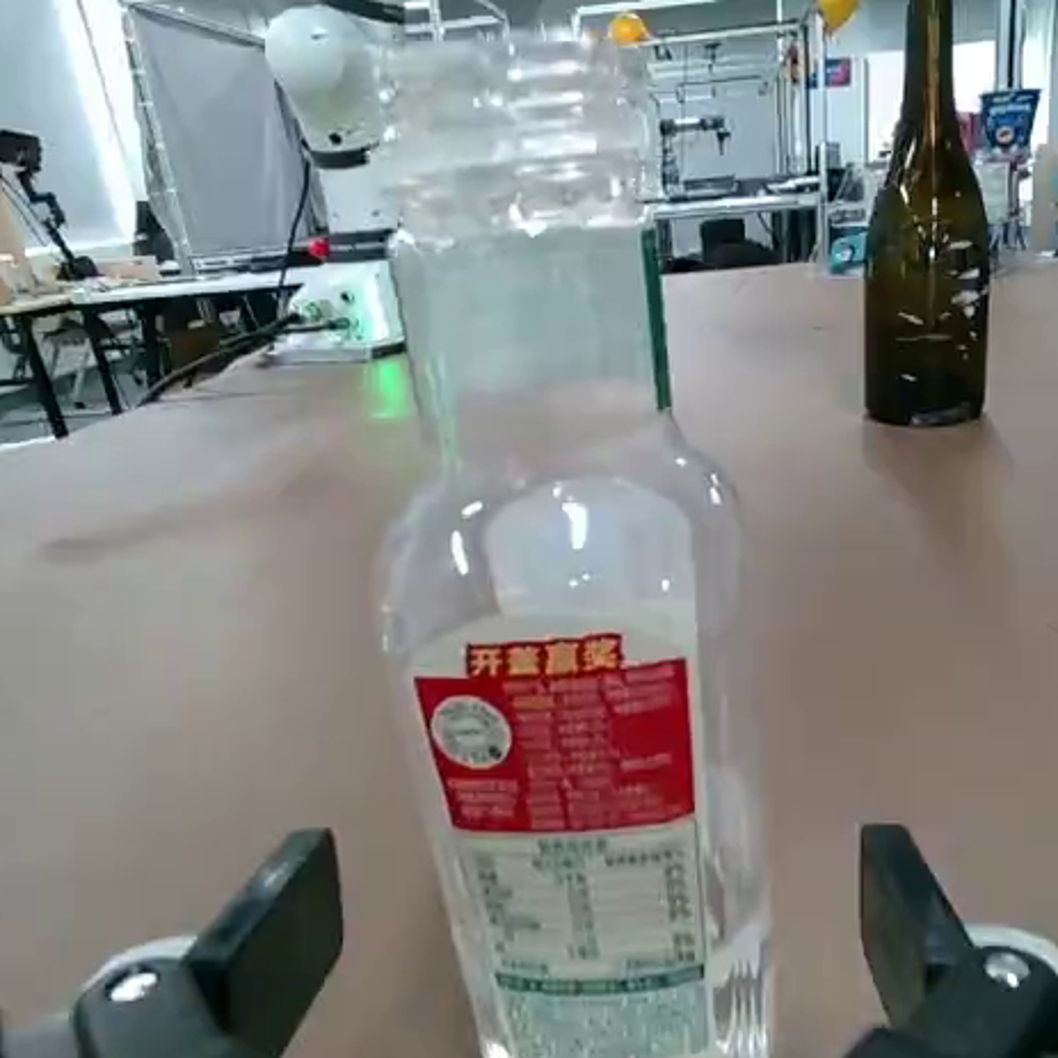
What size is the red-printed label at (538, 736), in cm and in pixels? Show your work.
Actual size ~ 4.0 cm
Edge pixels: (432, 744), (689, 725)
Size in pixels = sqrt((689 - 432)**2 + (744 - 725)**2) = 258 px
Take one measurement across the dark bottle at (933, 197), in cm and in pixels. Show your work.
Actual size ~ 6.8 cm
Edge pixels: (879, 196), (982, 199)
Size in pixels = sqrt((982 - 879)**2 + (199 - 196)**2) = 103 px
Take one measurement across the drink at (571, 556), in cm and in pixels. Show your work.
Actual size ~ 5.8 cm
Edge pixels: (386, 572), (737, 543)
Size in pixels = sqrt((737 - 386)**2 + (572 - 543)**2) = 352 px
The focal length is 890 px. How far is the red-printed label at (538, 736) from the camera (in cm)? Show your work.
Depth = focal length * actual size / size in pixels = 890 * 4.0 / 258 = 13.8 cm
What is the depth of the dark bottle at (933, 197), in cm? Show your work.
Depth = focal length * actual size / size in pixels = 890 * 6.8 / 103 = 58.8 cm
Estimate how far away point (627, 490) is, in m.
0.133
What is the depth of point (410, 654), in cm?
13.3
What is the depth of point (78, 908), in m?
0.251
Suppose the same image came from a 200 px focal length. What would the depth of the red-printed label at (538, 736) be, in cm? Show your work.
Depth = focal length * actual size / size in pixels = 200 * 4.0 / 258 = 3.1 cm
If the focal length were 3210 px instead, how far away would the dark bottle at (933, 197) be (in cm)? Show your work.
Depth = focal length * actual size / size in pixels = 3210 * 6.8 / 103 = 211.9 cm
